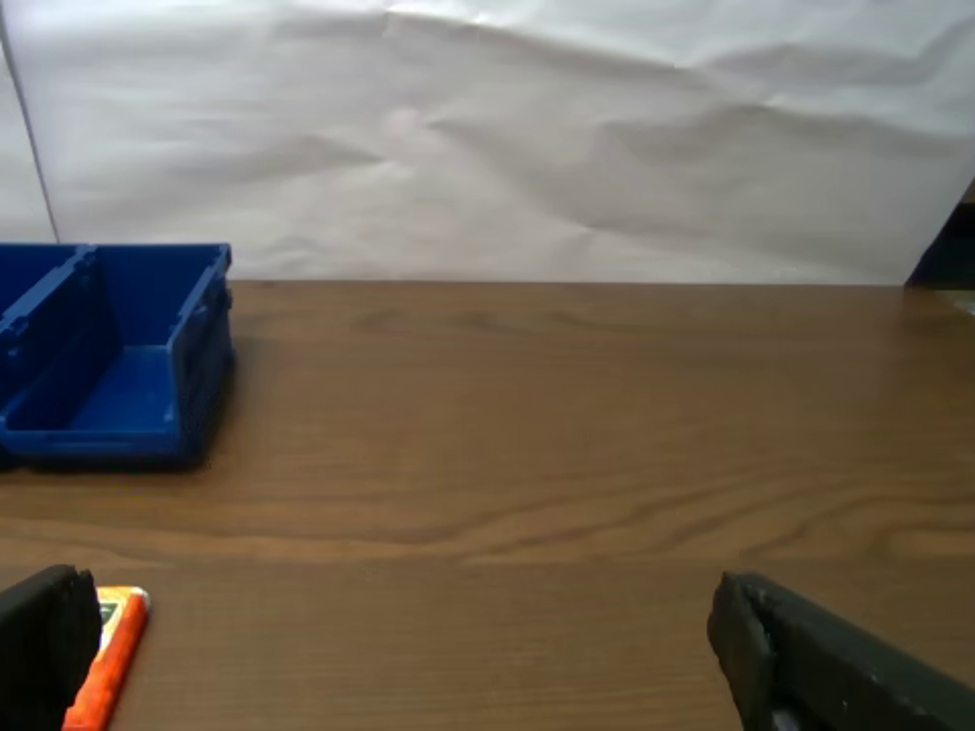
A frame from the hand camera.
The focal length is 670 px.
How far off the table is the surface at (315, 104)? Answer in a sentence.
Its height is 0.156 m.
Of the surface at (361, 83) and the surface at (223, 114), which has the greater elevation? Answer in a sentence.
It's the surface at (361, 83).
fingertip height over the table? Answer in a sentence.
The tips are 0.165 m up.
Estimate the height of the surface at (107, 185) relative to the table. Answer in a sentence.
Its height is 0.091 m.
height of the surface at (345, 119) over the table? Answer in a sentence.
It's 0.145 m up.
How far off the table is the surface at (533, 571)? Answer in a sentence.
It's 0.000 m up.
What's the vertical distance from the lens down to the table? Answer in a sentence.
The camera is at 0.242 m.
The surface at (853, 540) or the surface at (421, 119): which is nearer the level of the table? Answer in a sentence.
The surface at (853, 540) is lower.
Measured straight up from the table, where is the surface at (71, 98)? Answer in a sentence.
It's 0.158 m up.
